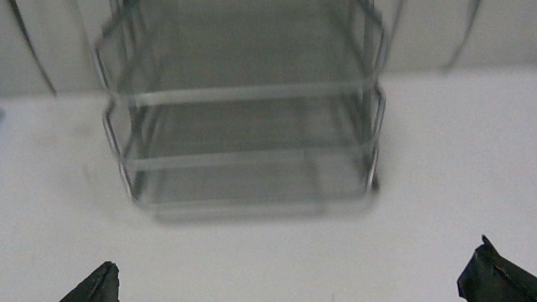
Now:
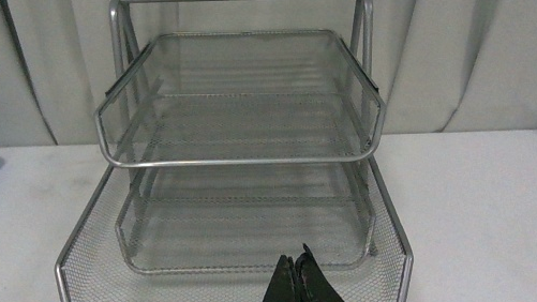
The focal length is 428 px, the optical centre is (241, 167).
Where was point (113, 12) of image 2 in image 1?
out of view
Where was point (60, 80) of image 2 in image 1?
[56, 27]
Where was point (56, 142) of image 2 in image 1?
[54, 92]
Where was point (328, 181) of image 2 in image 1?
[331, 117]
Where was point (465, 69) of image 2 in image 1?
[471, 3]
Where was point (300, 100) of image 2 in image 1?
[301, 41]
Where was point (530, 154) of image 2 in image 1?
[535, 91]
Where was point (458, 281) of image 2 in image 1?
[460, 211]
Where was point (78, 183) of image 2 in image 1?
[80, 131]
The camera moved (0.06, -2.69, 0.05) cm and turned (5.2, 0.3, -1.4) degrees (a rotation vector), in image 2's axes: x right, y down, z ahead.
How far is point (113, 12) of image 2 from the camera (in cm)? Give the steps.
In image 1: out of view, so can't triangulate
Depth by eye ≈ 48.2 cm
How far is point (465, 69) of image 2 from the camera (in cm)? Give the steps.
In image 1: (471, 3)
Lens distortion: small
Without the rotation = (471, 3) rotated by (-5.2, -0.3, 1.4) degrees = (465, 52)
Parallax in y = 52 - 69 = -17 px
Pixels from centre = 52 - 167 = -115 px
Depth = (focal length × move down - pixels from centre × move ahead) / parallax = (428 × (-2.69) - (-115) × 0.05) / (-17) = (-1151.32 - (-5.75)) / (-17) = -1145.57 / (-17) = 67.4 cm
